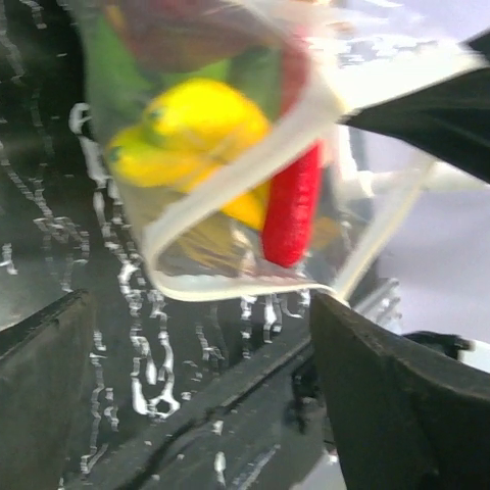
From the jaws, how far left or right is the red chili at x=295, y=184?
Answer: Close to 2.2 inches to the right.
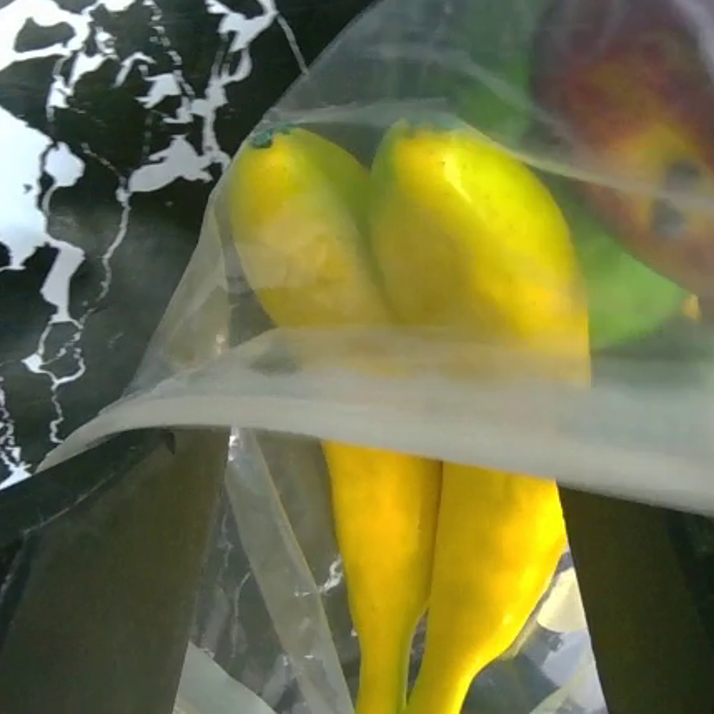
From the jaws, how far left or right is the yellow banana at x=293, y=182?
Answer: Close to 0.6 inches to the left.
